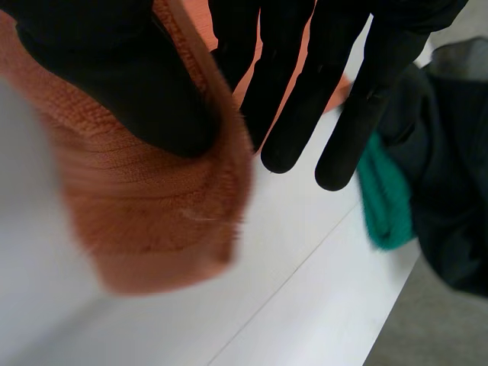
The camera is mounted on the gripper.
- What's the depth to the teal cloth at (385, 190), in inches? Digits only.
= 11.8
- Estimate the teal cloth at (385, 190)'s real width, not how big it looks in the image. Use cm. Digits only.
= 4.4
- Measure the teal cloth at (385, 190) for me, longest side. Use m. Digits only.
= 0.121
